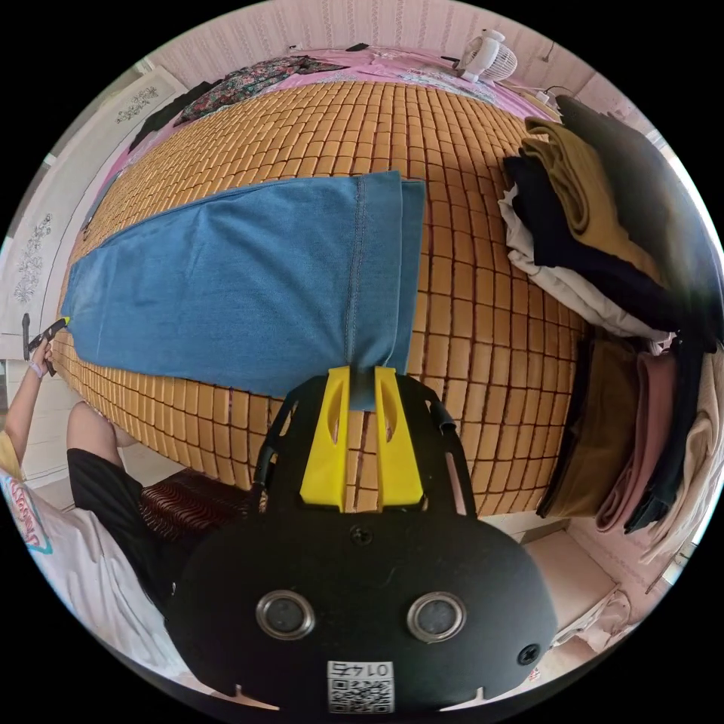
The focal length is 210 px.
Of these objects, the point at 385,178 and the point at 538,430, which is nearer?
the point at 385,178

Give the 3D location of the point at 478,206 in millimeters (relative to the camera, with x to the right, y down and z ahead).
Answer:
(141, -200, 191)

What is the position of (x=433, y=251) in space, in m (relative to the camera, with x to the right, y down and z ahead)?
(0.072, -0.121, 0.191)

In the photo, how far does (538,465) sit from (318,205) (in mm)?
376

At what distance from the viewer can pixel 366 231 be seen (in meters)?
0.162

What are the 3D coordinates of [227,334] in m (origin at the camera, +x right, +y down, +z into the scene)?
(-0.129, -0.033, 0.176)

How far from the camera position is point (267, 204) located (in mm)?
167

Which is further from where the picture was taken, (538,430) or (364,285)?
(538,430)

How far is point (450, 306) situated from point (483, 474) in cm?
18.2

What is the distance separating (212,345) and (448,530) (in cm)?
22.9

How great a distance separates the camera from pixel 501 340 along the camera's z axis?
192 millimetres

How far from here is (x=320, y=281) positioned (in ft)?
0.544

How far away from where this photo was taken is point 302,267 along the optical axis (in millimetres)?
167

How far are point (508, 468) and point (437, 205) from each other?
0.311 metres

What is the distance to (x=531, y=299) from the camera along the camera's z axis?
0.618 feet

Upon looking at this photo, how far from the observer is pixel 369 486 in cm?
19.6

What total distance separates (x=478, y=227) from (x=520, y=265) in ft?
0.213

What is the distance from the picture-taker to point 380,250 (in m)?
0.162

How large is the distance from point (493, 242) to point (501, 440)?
22.1 cm

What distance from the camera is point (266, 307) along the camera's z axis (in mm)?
170
